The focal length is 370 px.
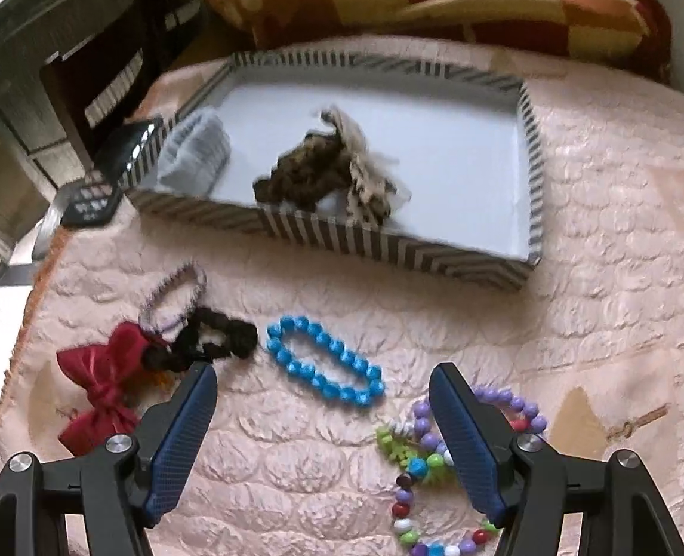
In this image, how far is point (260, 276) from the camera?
0.247 metres

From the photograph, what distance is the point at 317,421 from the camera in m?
0.195

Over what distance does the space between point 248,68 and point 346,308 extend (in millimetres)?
322

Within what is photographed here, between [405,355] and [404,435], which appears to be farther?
[405,355]

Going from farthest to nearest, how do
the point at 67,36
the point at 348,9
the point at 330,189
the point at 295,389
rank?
1. the point at 67,36
2. the point at 348,9
3. the point at 330,189
4. the point at 295,389

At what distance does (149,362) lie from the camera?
7.93 inches

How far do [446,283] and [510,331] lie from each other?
5.2cm

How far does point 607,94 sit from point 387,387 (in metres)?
0.437

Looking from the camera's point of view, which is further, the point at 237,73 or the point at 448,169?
the point at 237,73

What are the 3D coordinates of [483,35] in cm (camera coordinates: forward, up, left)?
(36.0, 29.8, -18.2)

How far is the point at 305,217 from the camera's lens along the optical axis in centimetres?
22.2

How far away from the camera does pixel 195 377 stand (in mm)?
100

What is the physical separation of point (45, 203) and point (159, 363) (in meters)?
2.096

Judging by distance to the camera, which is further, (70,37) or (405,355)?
(70,37)

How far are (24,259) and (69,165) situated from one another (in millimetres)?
946

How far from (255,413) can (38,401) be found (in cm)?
19.0

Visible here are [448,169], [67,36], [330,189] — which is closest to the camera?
[330,189]

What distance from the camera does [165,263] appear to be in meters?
0.262

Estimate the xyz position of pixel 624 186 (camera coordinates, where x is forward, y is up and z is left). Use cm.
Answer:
(26.2, 8.3, -26.6)

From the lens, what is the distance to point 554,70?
337mm

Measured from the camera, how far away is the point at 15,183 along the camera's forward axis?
1331mm

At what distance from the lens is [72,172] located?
3.139ft

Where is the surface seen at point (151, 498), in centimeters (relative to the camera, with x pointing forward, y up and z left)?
(6.0, -4.7, 3.9)
